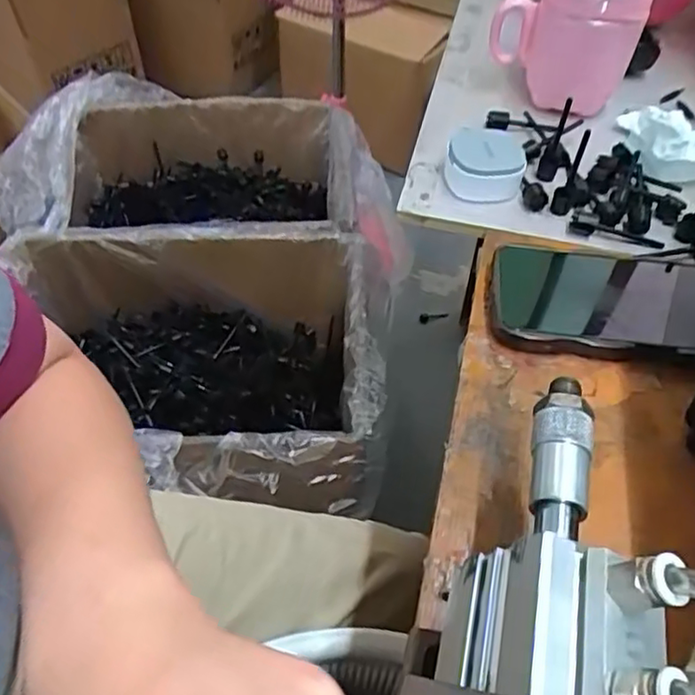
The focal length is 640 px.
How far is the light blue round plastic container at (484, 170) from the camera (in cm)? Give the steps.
Edges: (444, 164), (526, 164)
Actual size ~ 6.0 cm
Size in the image = 526 - 444 = 82 px
Depth = focal length * actual size / size in the image = 640 * 6.0 / 82 = 46.8 cm
